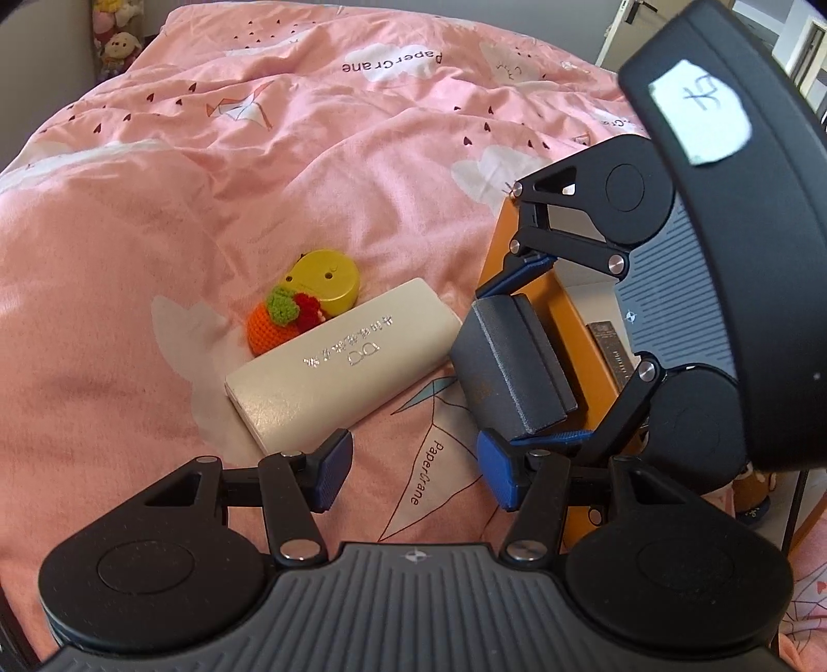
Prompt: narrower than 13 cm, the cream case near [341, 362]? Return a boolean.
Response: true

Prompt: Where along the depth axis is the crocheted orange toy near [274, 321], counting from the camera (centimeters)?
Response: 22.9

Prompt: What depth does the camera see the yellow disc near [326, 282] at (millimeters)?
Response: 272

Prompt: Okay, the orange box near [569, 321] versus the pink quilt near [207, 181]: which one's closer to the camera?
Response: orange box

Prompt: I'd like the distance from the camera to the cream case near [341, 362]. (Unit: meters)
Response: 0.225

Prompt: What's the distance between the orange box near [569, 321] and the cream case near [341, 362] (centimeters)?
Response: 13.2

